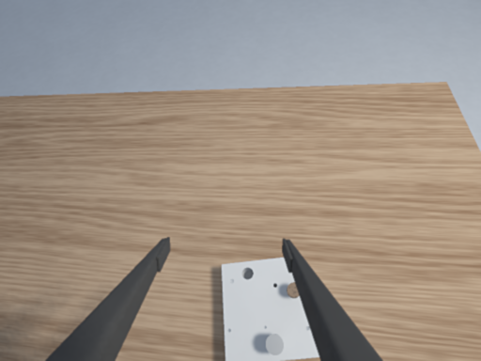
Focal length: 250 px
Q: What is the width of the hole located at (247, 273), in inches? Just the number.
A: 0.8
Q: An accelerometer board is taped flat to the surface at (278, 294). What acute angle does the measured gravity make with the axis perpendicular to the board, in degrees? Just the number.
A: 0
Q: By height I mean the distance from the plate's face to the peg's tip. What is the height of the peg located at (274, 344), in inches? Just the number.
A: 1.1
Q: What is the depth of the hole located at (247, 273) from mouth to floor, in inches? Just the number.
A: 1.1
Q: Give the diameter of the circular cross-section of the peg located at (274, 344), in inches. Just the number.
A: 1.0
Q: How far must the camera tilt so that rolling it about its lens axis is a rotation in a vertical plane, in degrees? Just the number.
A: 59
